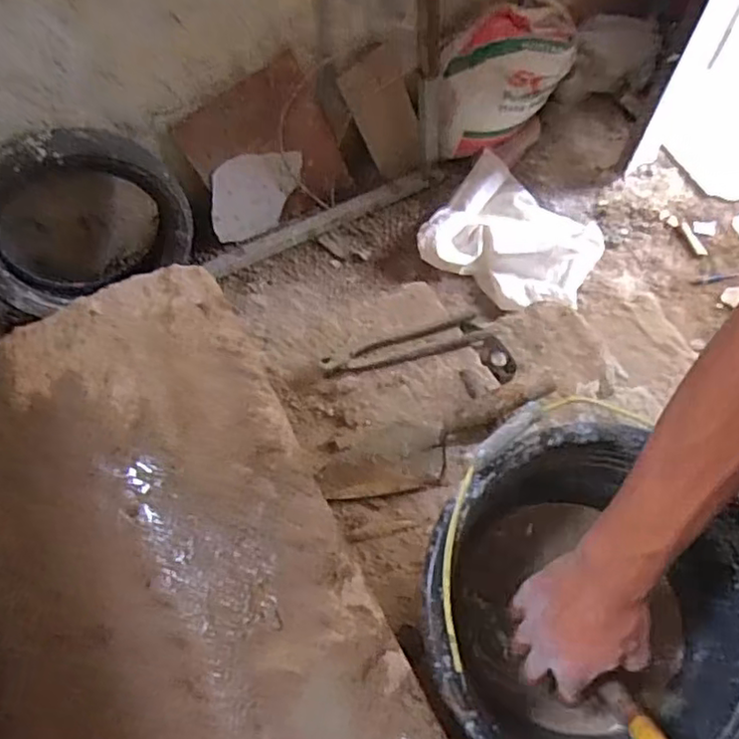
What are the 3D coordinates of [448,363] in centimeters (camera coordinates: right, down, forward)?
(10.0, -0.7, 82.1)

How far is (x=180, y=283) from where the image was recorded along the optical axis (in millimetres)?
567

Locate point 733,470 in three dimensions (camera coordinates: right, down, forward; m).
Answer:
(0.241, 0.067, 0.426)

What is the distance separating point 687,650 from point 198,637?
1.465 feet

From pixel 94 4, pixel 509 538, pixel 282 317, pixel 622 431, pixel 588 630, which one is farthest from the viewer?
pixel 282 317

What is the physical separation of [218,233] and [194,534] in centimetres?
135.6

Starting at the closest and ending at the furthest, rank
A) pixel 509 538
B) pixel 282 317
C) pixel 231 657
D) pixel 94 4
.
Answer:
pixel 231 657 < pixel 509 538 < pixel 94 4 < pixel 282 317

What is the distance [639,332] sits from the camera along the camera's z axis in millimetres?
1366

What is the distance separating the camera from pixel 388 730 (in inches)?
16.54

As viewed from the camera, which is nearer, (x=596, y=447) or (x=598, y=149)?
(x=596, y=447)

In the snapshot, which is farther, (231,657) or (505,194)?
(505,194)

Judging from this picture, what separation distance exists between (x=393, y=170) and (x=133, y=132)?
67.4cm

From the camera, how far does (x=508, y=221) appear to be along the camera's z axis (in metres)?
1.75

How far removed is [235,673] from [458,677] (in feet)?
0.55

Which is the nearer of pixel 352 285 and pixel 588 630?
pixel 588 630

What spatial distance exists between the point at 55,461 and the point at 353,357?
0.40m

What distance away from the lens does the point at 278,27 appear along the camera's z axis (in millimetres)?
1451

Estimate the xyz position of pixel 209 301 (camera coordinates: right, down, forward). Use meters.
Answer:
(-0.139, -0.058, 0.563)

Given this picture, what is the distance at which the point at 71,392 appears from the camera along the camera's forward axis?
53.0cm

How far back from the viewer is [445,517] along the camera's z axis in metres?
0.53

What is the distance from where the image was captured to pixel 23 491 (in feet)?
1.62

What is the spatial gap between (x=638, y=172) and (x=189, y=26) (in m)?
1.22

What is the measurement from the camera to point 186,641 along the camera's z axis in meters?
0.44
